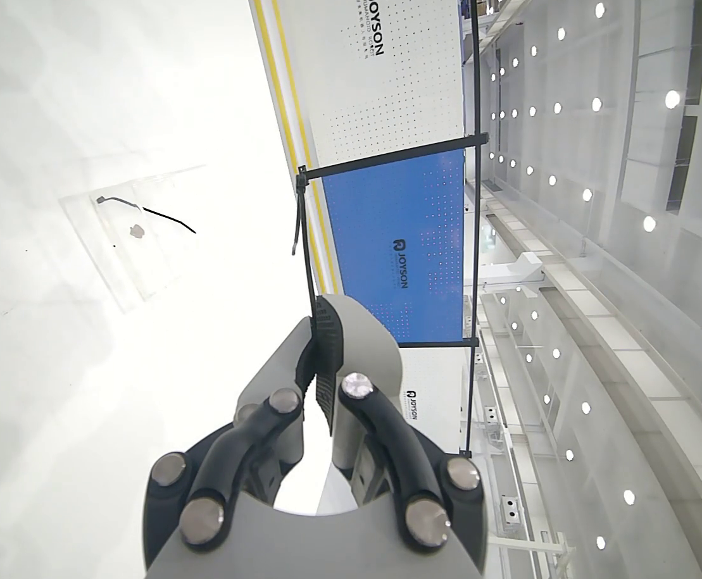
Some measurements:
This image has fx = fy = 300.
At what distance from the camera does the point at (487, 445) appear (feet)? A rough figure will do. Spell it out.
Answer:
sixteen feet
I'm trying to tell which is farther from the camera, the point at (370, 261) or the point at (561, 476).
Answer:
the point at (561, 476)
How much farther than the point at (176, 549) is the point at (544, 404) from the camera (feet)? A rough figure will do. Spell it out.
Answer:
seventeen feet
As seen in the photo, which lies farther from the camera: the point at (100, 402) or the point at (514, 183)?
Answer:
the point at (514, 183)
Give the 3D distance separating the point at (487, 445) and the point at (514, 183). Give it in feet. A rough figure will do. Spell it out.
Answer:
sixteen feet
